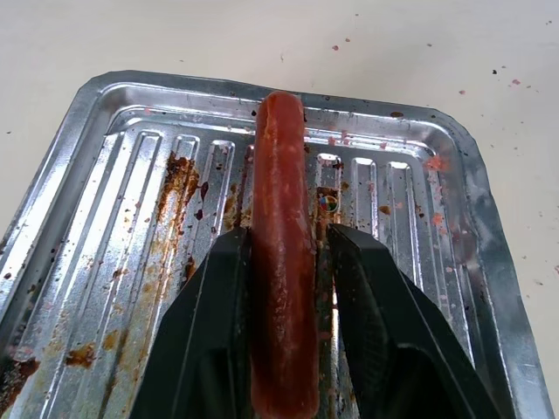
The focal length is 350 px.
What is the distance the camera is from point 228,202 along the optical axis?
0.371 feet

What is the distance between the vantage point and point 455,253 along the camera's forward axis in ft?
0.35

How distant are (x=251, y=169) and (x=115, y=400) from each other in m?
0.08

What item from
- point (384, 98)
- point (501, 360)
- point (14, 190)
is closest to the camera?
point (501, 360)

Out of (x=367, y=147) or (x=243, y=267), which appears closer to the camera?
(x=243, y=267)

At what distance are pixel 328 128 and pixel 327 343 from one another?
74mm

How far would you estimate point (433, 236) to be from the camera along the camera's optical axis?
0.360 feet

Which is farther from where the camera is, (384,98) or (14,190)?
(384,98)

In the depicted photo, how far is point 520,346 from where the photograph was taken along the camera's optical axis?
0.09 meters

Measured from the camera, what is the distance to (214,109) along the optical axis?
0.416 feet

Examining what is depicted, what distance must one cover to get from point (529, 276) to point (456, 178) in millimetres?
38

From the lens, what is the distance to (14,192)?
0.11m

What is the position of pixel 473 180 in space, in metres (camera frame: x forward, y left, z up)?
(0.117, -0.069, 0.010)

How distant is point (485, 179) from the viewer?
11.7cm

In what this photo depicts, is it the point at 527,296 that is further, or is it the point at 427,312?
the point at 527,296

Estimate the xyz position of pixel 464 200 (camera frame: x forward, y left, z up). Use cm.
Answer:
(11.5, -6.4, 0.3)

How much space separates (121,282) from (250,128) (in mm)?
67

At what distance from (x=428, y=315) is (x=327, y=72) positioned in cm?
11.8

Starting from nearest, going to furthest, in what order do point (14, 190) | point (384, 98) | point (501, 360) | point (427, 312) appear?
1. point (427, 312)
2. point (501, 360)
3. point (14, 190)
4. point (384, 98)

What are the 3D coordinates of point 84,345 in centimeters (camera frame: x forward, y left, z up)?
(8.9, 4.9, -3.5)

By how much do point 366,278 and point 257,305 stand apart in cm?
2.8

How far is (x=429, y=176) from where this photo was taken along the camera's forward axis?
0.12 m

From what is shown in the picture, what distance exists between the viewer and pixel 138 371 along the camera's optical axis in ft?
0.28
